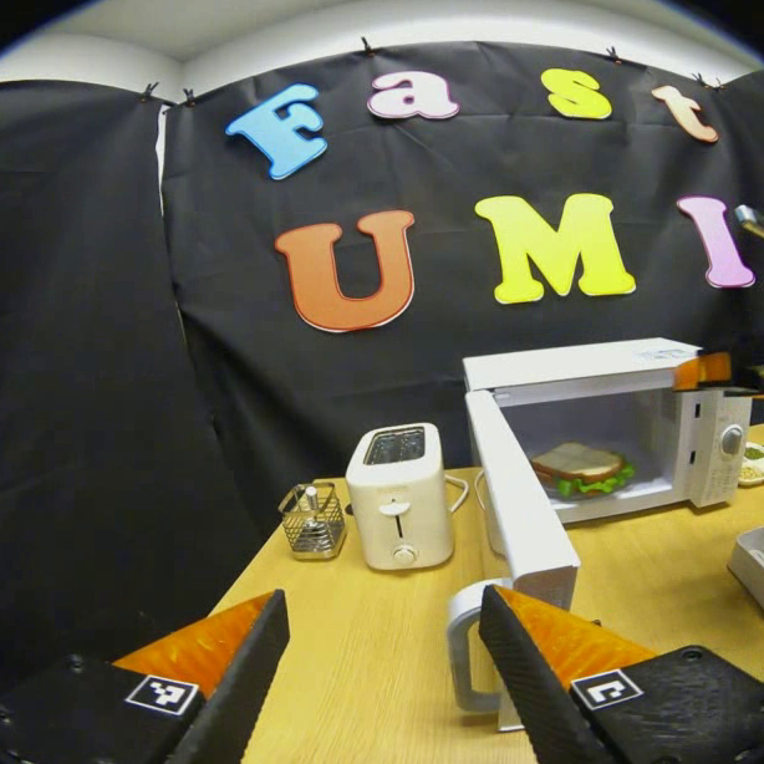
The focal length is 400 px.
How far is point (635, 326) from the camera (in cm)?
74.7
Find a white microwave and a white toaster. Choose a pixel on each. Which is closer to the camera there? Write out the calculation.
White microwave: at (589, 393), depth ≈ 42.7 cm
White toaster: at (396, 465), depth ≈ 47.1 cm
Depths: 42.7 < 47.1
Closer: white microwave
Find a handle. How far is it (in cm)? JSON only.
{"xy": [478, 702], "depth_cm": 19.8}
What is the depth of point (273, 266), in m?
0.755
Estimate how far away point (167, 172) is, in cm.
67.7
